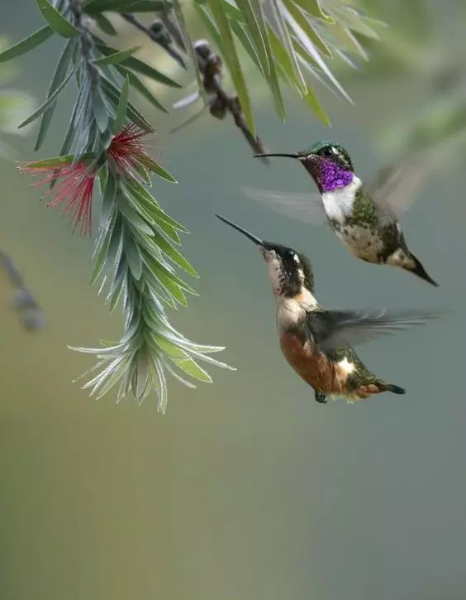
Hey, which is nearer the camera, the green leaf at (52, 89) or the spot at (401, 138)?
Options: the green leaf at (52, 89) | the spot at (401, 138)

the green leaf at (52, 89)

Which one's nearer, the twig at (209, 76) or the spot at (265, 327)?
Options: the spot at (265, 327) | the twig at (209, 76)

the twig at (209, 76)

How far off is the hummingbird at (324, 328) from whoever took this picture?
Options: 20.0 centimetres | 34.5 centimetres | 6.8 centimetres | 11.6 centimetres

34.5 centimetres

